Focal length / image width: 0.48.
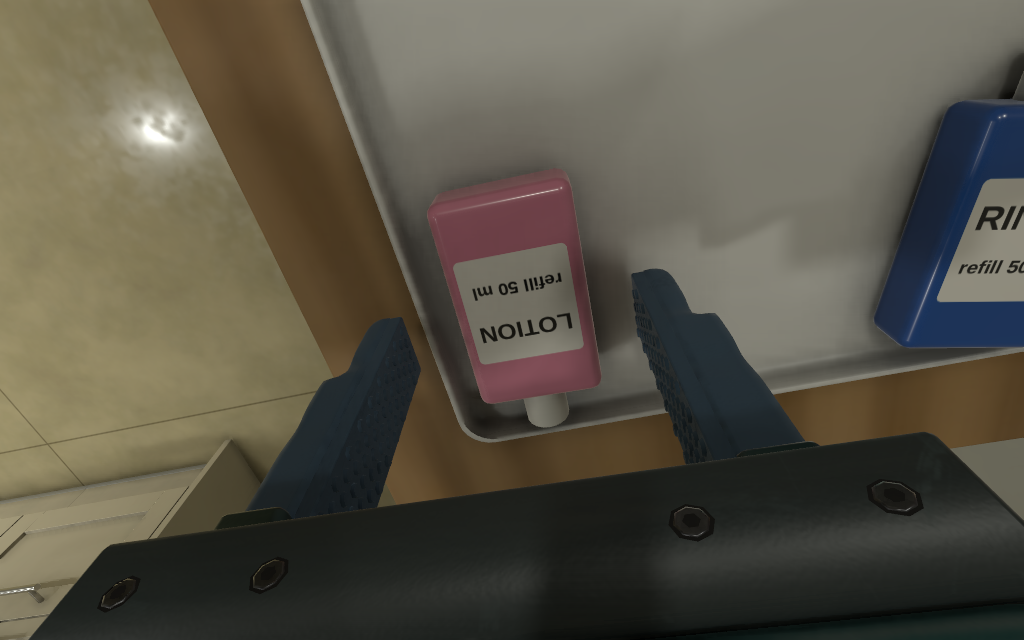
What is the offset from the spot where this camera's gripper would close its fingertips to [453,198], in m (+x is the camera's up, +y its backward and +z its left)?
(0.037, 0.001, 0.020)

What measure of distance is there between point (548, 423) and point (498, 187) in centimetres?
8.7

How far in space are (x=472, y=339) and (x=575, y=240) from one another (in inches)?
1.86

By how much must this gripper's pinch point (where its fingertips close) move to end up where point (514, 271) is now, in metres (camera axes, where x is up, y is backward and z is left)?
(0.016, -0.005, 0.002)

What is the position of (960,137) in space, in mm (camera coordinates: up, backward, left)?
(51, -144, -126)

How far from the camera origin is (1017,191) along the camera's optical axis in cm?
14.2

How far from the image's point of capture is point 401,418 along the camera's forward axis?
0.448 ft

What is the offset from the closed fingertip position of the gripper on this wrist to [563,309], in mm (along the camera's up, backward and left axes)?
(4, -11, -14)

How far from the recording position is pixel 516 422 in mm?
207

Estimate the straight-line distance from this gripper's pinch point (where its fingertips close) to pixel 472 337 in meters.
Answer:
0.02

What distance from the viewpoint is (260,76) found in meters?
0.16

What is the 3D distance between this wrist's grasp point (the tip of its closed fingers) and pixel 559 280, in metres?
0.02

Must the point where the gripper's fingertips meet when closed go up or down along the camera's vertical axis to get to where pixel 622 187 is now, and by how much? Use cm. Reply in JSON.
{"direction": "up", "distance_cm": 4.4}

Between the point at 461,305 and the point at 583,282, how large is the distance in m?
0.04

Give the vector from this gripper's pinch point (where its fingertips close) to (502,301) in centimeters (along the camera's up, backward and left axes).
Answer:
(0.7, -1.0, 0.5)

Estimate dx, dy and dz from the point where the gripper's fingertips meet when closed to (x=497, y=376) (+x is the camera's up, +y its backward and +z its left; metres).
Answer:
(-0.018, -0.024, 0.007)

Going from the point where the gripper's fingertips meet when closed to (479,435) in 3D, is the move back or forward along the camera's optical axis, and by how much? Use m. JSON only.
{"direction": "forward", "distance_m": 0.050}

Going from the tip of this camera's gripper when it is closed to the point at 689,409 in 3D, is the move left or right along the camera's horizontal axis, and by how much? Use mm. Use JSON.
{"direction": "right", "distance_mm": 30}

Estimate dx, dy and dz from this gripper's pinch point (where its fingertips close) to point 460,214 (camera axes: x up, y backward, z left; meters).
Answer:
(0.032, 0.003, 0.018)

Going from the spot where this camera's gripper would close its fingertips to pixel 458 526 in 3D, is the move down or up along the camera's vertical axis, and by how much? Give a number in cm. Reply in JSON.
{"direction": "down", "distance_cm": 2.4}
